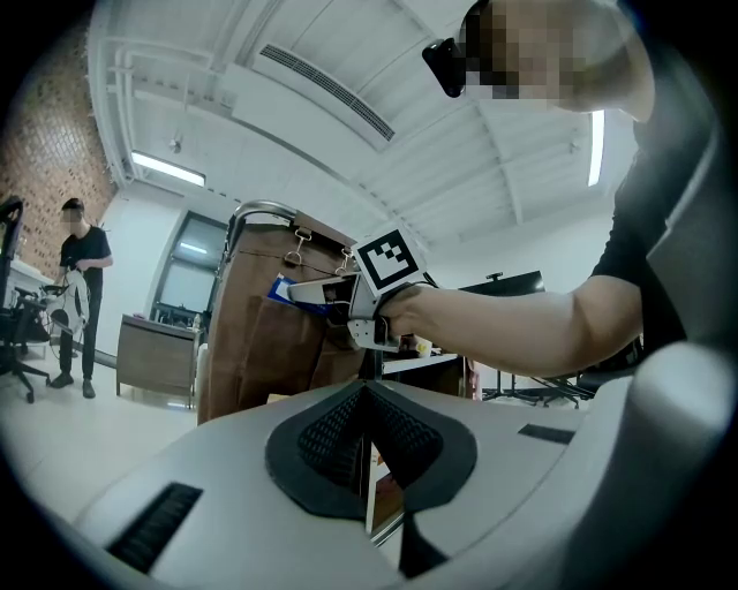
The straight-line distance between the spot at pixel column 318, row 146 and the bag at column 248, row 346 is 194.3 centimetres.
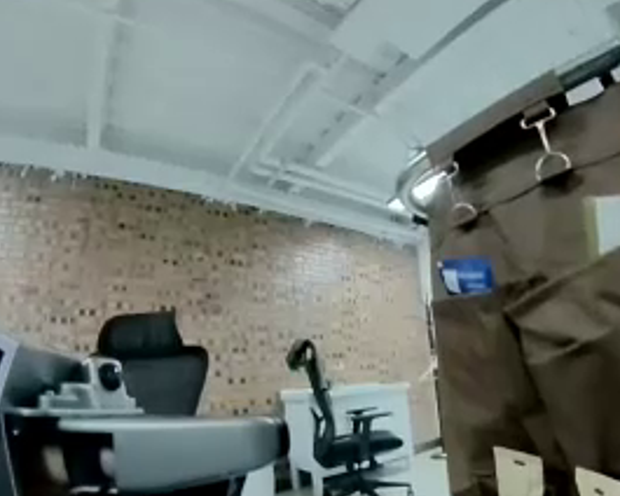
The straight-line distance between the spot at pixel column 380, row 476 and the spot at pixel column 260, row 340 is 147.0 centimetres.
